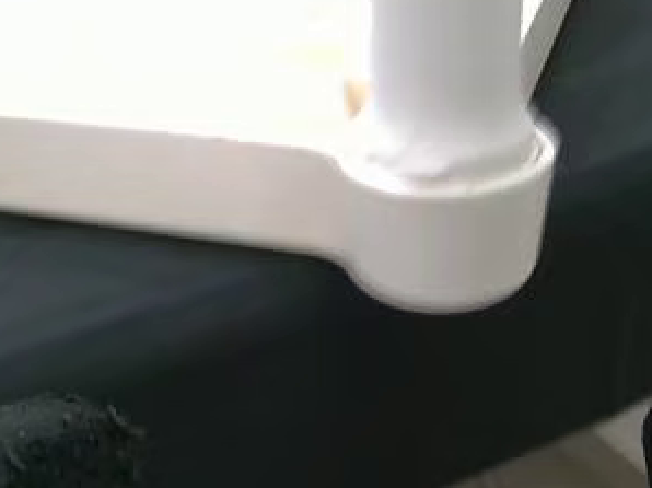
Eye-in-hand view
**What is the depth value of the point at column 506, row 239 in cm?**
21.9 centimetres

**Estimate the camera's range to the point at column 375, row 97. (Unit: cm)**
22.0 centimetres

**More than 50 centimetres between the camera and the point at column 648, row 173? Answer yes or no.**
No

